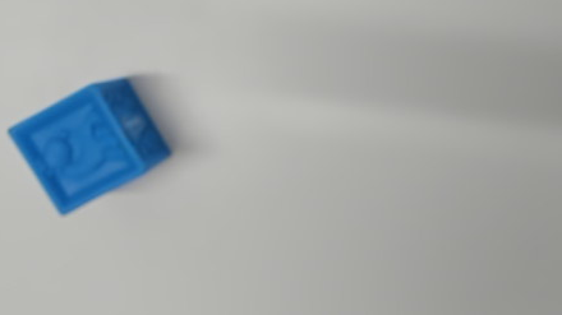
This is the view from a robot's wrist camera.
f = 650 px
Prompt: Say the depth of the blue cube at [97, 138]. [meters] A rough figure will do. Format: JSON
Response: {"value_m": 0.35}

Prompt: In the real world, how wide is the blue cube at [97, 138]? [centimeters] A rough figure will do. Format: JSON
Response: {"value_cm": 7}

